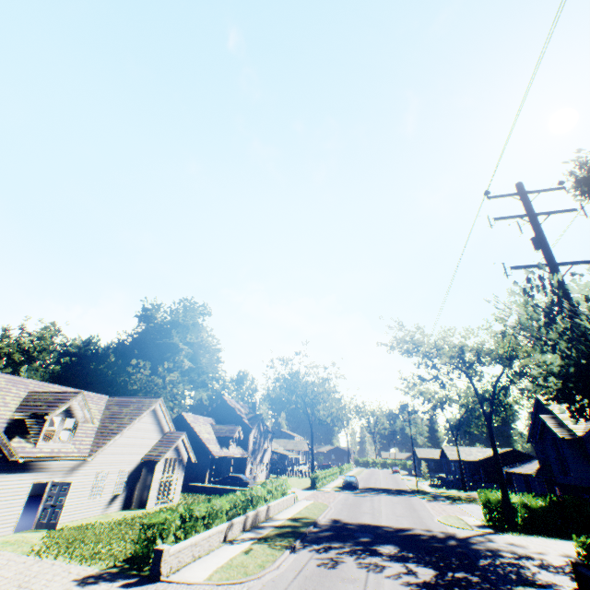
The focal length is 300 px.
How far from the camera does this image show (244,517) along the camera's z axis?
17.6 meters

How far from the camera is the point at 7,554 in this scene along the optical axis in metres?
12.3

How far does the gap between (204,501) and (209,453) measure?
18.7 m

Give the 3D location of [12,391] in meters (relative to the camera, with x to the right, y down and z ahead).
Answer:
(-17.67, 6.03, 18.45)

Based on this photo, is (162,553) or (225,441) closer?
(162,553)

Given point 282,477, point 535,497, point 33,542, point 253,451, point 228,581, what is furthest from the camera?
point 282,477

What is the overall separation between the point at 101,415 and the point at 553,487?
148 feet

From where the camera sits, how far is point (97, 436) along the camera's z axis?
67.7 feet

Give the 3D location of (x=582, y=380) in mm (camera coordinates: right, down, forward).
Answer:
(7970, 2367, 8188)

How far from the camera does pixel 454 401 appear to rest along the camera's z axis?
5178cm

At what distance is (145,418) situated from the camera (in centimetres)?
2384

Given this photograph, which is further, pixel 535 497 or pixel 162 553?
pixel 535 497

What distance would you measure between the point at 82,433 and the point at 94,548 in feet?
28.4

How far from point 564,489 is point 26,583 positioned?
42.3m

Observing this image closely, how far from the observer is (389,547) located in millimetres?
16266

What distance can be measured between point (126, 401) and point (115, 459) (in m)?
5.30

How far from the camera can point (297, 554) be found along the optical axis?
47.1 ft

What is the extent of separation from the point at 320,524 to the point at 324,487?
22.8 metres

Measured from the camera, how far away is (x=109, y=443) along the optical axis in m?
20.0

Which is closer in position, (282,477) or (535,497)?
(535,497)

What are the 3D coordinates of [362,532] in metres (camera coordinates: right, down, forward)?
(4.37, 15.30, 19.02)

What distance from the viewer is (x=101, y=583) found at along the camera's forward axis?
408 inches

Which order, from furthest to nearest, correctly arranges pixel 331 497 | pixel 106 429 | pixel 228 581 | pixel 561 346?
pixel 331 497 > pixel 106 429 > pixel 228 581 > pixel 561 346
